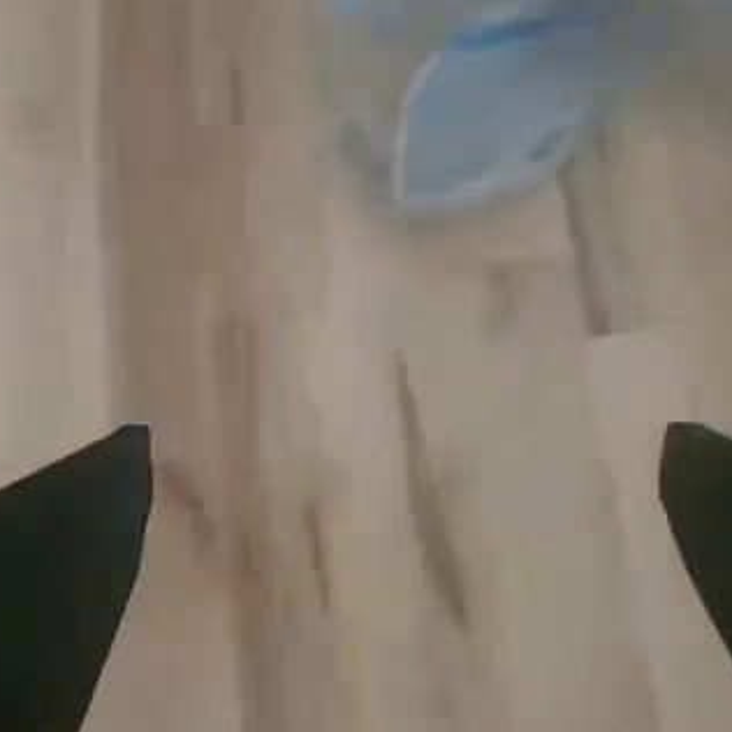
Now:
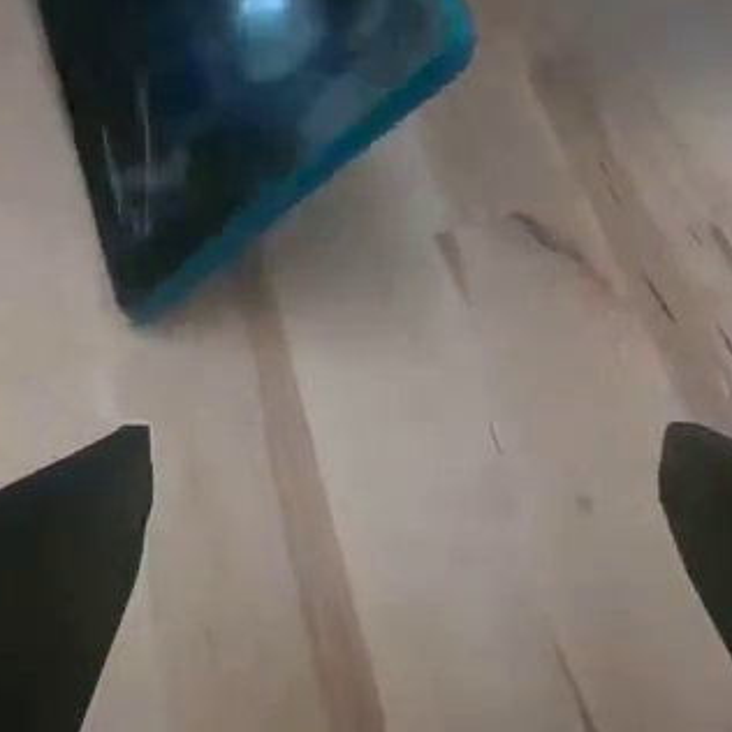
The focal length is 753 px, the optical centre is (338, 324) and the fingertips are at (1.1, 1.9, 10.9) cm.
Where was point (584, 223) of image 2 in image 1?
[212, 478]
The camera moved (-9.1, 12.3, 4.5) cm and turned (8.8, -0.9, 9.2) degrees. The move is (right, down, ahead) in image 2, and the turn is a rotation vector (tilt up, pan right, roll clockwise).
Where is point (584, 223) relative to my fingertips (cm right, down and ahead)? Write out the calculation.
Same point in image 1: (212, 478)
Lens distortion: small
With the camera's turn undone = (212, 478) rotated by (-8.8, 0.9, -9.2) degrees = (255, 621)
Parallax in y = 621 - 223 = 398 px
Pixels from centre = 621 - 324 = 297 px
Depth = (focal length × move down - pixels from centre × move ahead) / parallax = (753 × 12.3 - 297 × 4.5) / 398 = (9261.9 - 1336.5) / 398 = 7925.4 / 398 = 19.9 cm
Right of the camera = (x - centre x) × depth / focal length = (584 - 338) × 19.9 / 753 = 6.5 cm
Down from the camera = (y - centre y) × depth / focal length = (223 - 324) × 19.9 / 753 = -2.7 cm
Offset = (right, down, depth) - fingertips = (6.5, -2.7, 19.9) - (1.1, 1.9, 10.9) = (5.4, -4.6, 9.0) cm
Would the fingertips close on that exact spot? no
